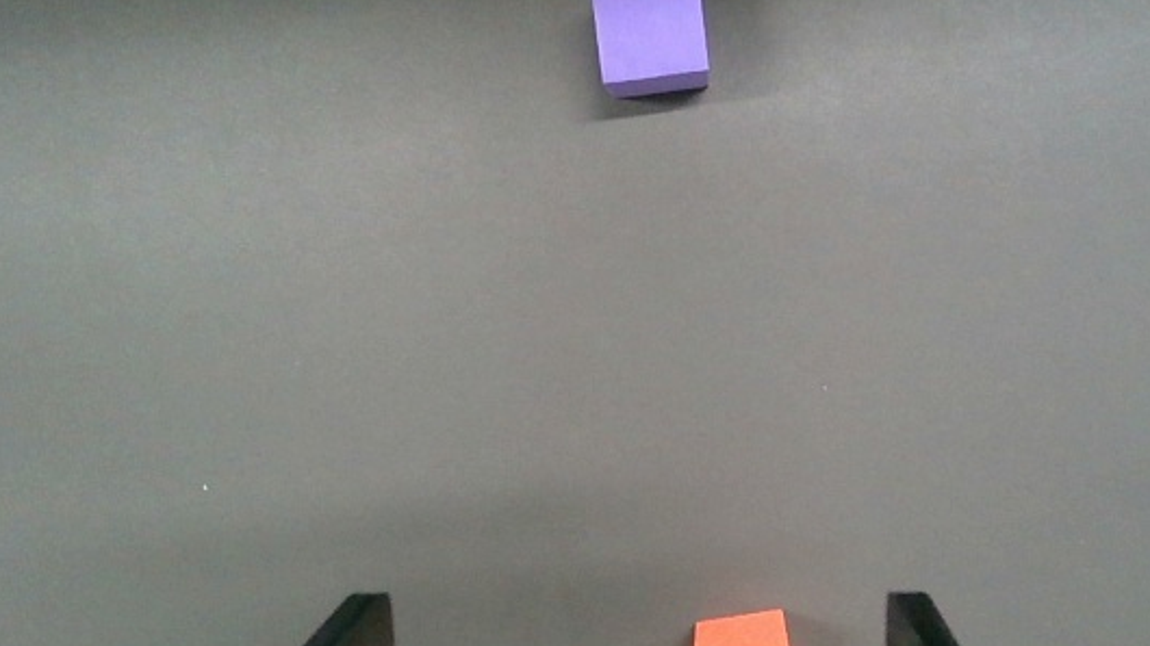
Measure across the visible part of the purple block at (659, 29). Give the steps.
Actual size ≈ 6.1 cm
Edges: (598, 37), (704, 24)
Size in the image = √((704 - 598)² + (37 - 24)²) = 107 px
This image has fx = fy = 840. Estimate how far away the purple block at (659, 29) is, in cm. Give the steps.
Distance = focal length · actual size / size in the image = 840 · 6.1 / 107 = 47.9 cm
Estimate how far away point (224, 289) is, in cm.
56.5
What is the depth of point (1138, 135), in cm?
52.9
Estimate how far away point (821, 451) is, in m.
0.563
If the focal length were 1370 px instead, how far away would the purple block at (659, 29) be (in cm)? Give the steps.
Distance = focal length · actual size / size in the image = 1370 · 6.1 / 107 = 78.1 cm
